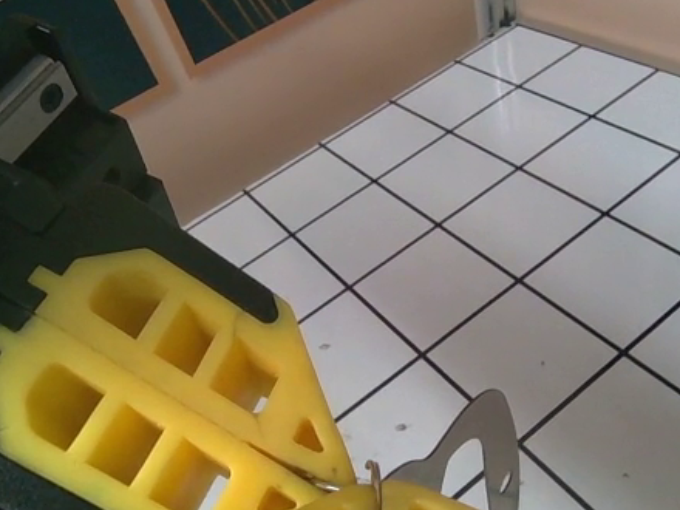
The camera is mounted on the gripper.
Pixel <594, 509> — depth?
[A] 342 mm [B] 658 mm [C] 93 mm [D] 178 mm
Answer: [A]
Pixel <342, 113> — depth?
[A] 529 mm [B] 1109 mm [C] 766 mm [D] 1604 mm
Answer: [C]
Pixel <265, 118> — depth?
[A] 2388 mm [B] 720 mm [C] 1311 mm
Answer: [B]
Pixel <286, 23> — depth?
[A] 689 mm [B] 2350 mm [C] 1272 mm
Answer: [A]
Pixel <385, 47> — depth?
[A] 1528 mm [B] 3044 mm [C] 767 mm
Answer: [C]
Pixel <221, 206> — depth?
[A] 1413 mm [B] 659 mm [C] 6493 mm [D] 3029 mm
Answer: [B]
